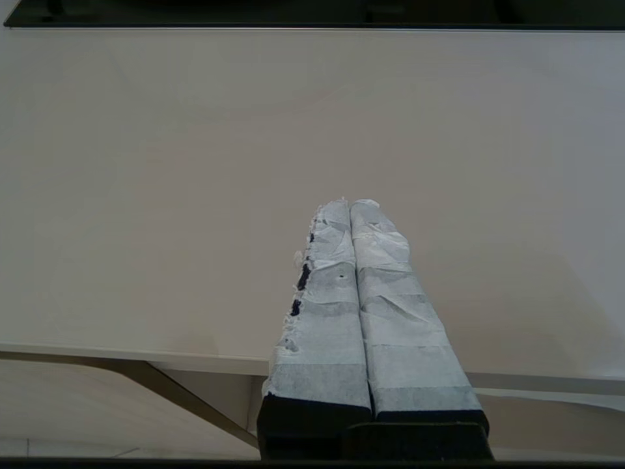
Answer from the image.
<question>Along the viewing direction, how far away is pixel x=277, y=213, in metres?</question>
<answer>0.269 metres.</answer>
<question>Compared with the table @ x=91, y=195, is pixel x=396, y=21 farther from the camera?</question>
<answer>Yes.</answer>
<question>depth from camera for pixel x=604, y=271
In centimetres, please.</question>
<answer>24.1 centimetres.</answer>
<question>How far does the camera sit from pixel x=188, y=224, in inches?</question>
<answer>10.5 inches.</answer>
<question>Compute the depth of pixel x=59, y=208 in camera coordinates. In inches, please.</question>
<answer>10.8 inches.</answer>
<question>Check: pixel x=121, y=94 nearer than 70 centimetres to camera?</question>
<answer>Yes.</answer>
